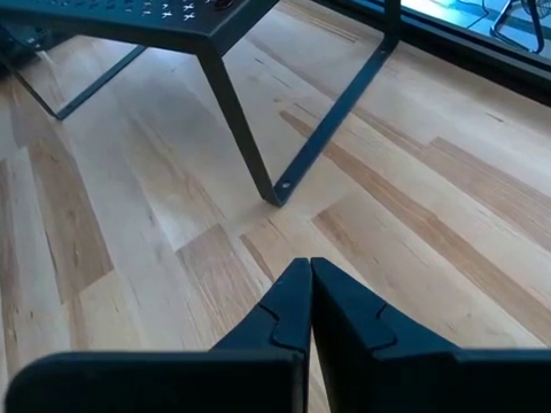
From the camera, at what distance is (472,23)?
167.8 cm

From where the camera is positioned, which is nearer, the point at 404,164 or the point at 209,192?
the point at 404,164

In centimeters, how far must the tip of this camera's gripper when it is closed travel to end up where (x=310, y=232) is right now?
14.2

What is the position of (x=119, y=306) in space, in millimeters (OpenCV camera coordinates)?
(-106, 69, 254)

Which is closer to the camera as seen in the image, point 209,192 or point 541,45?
point 209,192

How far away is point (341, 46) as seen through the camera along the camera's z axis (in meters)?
0.369

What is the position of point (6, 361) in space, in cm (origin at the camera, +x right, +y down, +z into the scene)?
(-18.2, 10.5, 25.1)

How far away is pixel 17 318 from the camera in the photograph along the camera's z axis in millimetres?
270

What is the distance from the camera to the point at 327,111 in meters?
0.317

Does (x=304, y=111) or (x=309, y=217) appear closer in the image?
(x=309, y=217)

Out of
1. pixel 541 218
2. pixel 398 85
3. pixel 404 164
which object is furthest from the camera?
pixel 398 85

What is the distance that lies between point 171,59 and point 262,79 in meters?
0.142

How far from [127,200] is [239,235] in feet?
0.375

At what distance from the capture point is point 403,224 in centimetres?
23.6

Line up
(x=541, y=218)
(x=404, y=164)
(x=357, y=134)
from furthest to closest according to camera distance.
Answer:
1. (x=357, y=134)
2. (x=404, y=164)
3. (x=541, y=218)

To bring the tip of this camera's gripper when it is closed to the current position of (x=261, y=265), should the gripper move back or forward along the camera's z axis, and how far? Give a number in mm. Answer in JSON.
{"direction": "forward", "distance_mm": 136}

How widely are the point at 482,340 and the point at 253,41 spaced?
1.202 feet

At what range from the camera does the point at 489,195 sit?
233mm

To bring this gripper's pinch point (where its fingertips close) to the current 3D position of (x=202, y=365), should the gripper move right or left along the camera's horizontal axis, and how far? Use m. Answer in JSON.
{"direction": "left", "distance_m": 0.018}

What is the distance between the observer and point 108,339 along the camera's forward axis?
24.2 cm

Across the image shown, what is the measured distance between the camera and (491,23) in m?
1.634

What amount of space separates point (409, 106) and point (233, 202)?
0.525 feet

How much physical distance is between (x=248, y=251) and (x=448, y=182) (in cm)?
14.1

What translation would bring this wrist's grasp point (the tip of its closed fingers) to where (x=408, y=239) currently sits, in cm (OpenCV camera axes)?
(7.1, 0.2, 12.1)

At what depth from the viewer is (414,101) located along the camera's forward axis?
298mm

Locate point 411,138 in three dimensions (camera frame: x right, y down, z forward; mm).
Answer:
(102, -51, 276)

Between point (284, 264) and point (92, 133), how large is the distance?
0.894 ft
